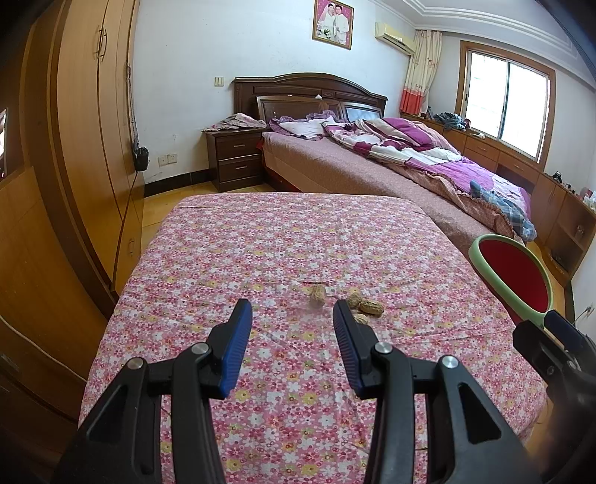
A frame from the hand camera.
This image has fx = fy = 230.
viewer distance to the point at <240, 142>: 1.68 metres
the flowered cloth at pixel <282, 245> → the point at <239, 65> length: 2.07 metres
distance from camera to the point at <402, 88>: 2.61 metres
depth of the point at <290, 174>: 1.55 metres
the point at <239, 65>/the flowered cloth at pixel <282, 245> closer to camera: the flowered cloth at pixel <282, 245>
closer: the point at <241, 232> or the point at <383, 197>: the point at <241, 232>
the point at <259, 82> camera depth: 1.71 metres
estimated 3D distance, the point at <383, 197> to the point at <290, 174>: 1.12 metres
